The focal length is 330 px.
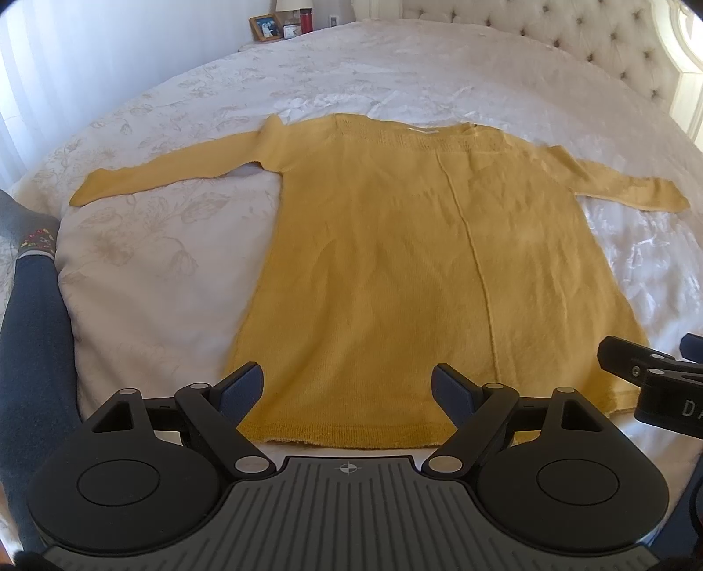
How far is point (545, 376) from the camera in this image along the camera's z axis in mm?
229

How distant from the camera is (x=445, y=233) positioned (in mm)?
322

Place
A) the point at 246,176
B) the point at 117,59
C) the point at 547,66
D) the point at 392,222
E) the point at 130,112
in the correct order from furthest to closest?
1. the point at 117,59
2. the point at 547,66
3. the point at 130,112
4. the point at 246,176
5. the point at 392,222

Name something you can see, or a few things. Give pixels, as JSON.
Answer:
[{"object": "tufted headboard", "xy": [571, 48]}, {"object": "patterned band", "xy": [38, 241]}]

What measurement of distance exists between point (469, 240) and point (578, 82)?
37.42 inches

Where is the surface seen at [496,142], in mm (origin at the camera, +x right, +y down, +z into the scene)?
(242, -249, 451)

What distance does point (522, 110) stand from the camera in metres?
0.568

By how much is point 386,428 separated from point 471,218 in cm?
24.0

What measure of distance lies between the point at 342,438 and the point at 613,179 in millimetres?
608

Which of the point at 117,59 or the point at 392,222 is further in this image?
the point at 117,59

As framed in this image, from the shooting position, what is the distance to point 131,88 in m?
0.999

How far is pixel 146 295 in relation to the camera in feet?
0.926

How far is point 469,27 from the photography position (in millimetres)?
893

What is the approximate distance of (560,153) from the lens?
446 mm

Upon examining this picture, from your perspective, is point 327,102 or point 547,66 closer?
point 327,102

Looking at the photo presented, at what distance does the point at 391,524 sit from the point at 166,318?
0.284 m

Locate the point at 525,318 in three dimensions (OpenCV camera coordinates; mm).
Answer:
(160, 21, 263)

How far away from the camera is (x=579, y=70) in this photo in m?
0.694
